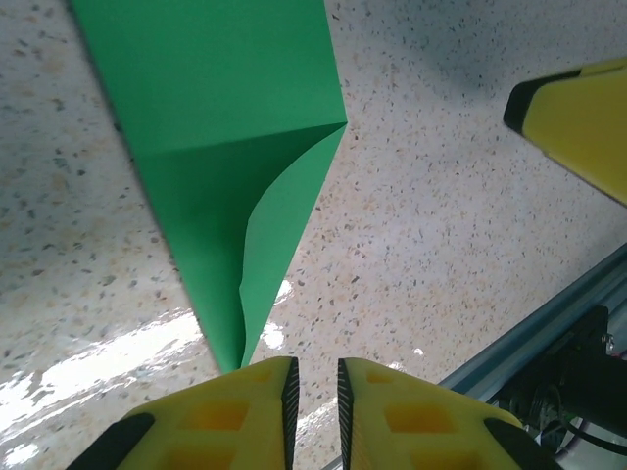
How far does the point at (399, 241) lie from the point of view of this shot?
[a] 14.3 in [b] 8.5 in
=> b
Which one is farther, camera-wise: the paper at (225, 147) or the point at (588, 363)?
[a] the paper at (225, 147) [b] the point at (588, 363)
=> b
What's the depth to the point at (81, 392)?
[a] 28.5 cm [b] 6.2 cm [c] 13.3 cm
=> c
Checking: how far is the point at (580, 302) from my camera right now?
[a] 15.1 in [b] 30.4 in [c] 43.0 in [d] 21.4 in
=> a
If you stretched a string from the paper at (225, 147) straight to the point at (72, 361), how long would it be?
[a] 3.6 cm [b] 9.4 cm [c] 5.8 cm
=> b
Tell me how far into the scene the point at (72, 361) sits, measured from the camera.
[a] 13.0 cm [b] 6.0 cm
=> a
